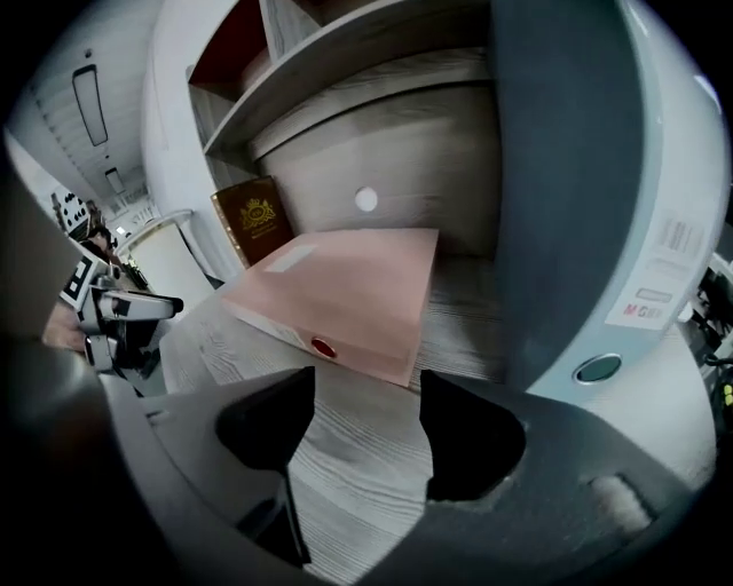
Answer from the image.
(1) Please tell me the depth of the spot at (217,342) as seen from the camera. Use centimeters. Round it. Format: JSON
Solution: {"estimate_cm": 24}
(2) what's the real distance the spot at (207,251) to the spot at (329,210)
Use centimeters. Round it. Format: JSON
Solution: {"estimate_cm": 143}
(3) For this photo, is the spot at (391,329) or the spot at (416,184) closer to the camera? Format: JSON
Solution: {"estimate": "spot at (391,329)"}
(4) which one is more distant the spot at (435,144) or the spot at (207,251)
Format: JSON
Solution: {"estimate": "spot at (207,251)"}
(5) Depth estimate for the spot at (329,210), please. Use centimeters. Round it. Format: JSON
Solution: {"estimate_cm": 37}
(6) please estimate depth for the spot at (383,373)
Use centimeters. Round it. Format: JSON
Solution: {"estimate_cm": 14}
